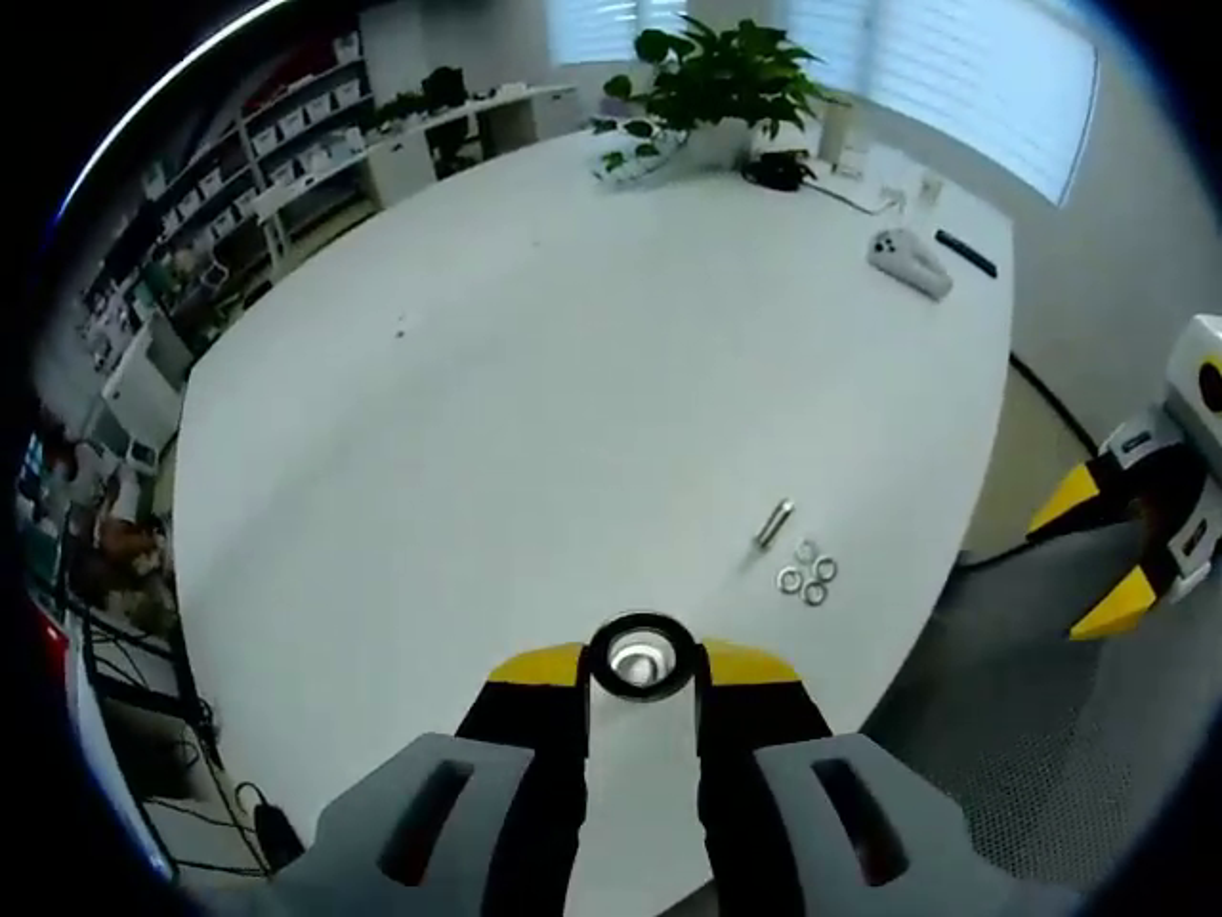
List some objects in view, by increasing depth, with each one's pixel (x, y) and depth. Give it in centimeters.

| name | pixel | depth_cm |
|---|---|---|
| metal nut | [814, 593] | 25.7 |
| metal nut | [791, 579] | 26.3 |
| metal bolt | [764, 537] | 26.5 |
| metal nut | [825, 568] | 26.5 |
| white game controller | [898, 253] | 43.1 |

